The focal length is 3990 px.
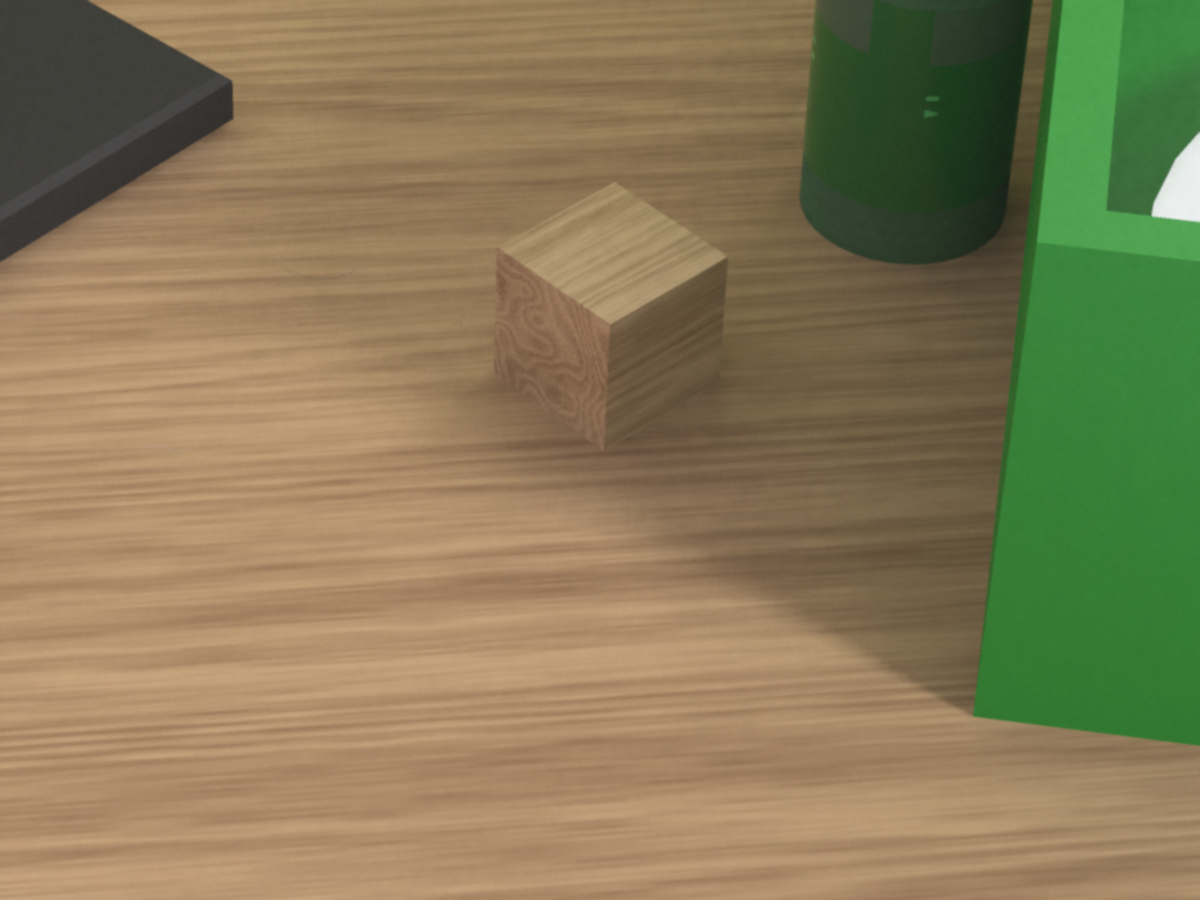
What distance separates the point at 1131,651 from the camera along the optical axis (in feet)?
2.560

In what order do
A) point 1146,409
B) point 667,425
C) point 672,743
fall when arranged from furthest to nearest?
point 667,425
point 672,743
point 1146,409

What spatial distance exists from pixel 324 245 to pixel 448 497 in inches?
3.58

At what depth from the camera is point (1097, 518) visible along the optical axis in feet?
2.492

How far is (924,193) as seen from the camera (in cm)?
89.6

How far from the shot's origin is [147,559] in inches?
32.46

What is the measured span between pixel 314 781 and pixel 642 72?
0.251 metres

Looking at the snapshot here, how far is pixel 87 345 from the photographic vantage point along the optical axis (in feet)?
2.876

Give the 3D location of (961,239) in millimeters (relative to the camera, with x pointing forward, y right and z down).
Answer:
(908, 82, -48)

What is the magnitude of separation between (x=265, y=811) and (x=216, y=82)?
22.3 centimetres

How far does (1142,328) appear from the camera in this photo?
2.391 feet

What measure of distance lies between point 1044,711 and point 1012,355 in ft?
0.384

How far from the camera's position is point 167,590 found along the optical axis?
81.8cm

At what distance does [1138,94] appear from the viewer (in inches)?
37.71

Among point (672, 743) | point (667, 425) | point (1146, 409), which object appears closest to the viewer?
point (1146, 409)

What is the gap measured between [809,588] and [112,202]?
19.9 cm

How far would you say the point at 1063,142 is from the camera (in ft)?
2.438

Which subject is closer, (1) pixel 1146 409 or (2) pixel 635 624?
(1) pixel 1146 409

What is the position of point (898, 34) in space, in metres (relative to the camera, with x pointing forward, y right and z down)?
(0.869, 0.065, -0.091)

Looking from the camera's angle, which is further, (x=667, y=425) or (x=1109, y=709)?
(x=667, y=425)

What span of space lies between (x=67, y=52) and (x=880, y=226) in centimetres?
19.6

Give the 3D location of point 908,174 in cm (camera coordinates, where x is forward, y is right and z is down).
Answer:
(89.2, 6.9, -6.2)
